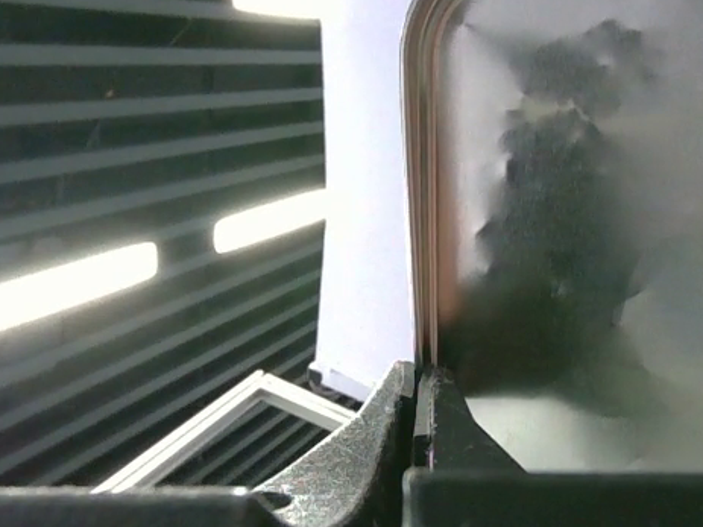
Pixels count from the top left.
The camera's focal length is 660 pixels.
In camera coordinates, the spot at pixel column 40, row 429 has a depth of 2.17 m.
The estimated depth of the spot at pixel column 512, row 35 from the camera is 0.13 m.
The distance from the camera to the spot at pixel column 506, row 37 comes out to 0.13 m.
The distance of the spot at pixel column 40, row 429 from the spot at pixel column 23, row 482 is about 0.17 m.
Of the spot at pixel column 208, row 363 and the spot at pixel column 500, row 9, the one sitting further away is the spot at pixel column 208, row 363.
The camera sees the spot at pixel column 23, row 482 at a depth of 2.16 m.
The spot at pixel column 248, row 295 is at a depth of 2.88 m.
